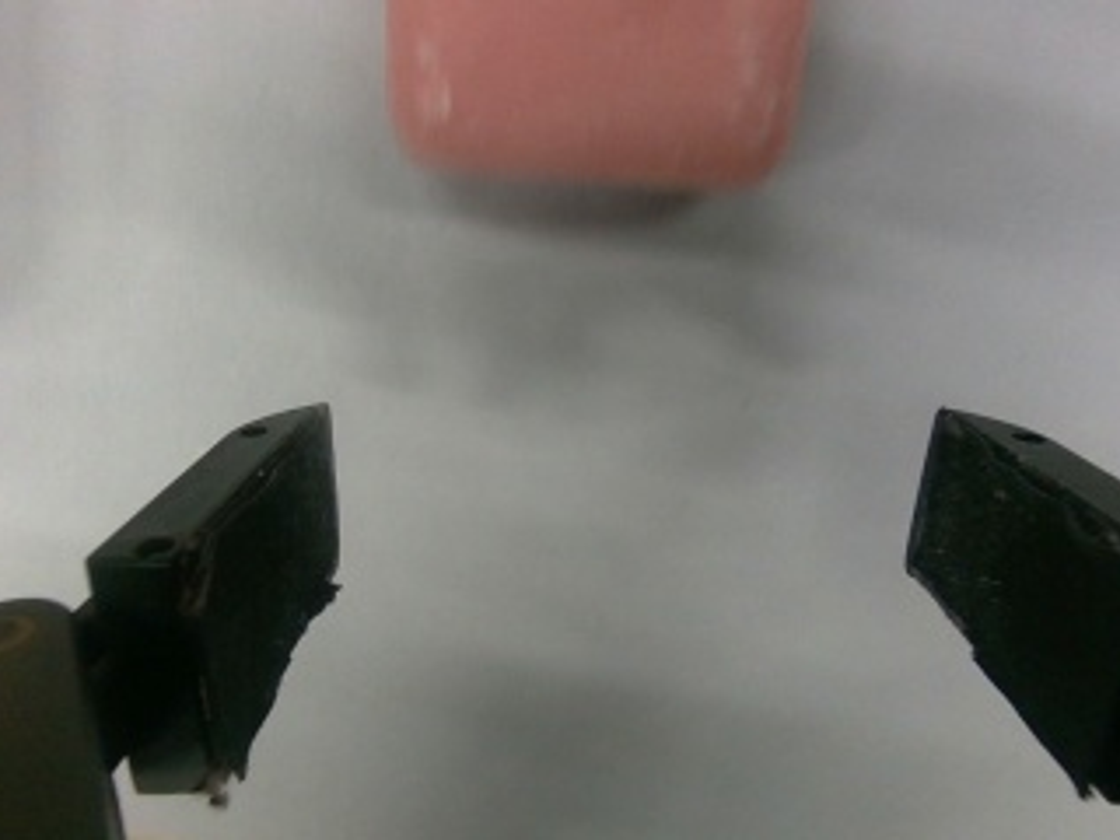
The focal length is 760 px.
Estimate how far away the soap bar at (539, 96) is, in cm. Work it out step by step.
Actual size: about 5.2 cm
Endpoints: (386, 96), (799, 96)
Size in pixels = 799 - 386 = 413 px
Distance from the camera = focal length * actual size / size in pixels = 760 * 5.2 / 413 = 9.6 cm
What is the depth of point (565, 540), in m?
0.148
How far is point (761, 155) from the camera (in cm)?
9.9
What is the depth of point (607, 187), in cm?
12.5
